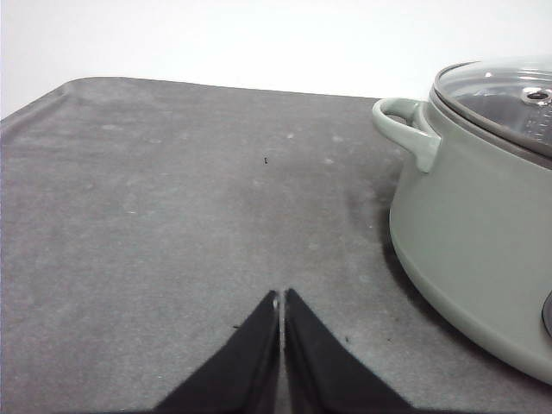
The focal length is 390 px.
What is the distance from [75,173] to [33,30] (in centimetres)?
40.7

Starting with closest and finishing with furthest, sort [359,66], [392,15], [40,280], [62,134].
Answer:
[40,280] < [62,134] < [392,15] < [359,66]

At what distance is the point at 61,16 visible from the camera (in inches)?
25.25

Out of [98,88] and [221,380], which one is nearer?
[221,380]

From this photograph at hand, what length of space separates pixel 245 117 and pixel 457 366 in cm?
45.0

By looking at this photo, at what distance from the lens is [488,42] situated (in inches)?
26.63

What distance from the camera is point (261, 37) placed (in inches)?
26.31

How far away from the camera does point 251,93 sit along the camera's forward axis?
2.271 ft

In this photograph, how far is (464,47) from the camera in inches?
26.81

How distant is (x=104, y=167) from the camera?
1.400 ft

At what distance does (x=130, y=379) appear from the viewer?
0.224m

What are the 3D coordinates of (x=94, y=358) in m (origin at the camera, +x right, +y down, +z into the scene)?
(-0.114, 0.090, 0.233)

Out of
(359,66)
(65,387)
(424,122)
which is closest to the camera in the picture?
(65,387)

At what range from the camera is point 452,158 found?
8.97 inches

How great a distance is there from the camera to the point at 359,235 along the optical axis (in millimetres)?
358

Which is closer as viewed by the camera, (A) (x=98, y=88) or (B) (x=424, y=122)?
(B) (x=424, y=122)

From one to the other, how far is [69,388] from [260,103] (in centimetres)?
51.5

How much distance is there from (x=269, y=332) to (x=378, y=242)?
28.0cm

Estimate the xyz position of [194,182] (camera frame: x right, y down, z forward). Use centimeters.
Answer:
(-9.8, -2.6, 41.6)

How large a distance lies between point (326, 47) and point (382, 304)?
522 mm

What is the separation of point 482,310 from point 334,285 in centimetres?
10.6

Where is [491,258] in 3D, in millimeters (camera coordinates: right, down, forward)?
(110, 28, 213)

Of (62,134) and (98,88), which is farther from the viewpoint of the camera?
(98,88)
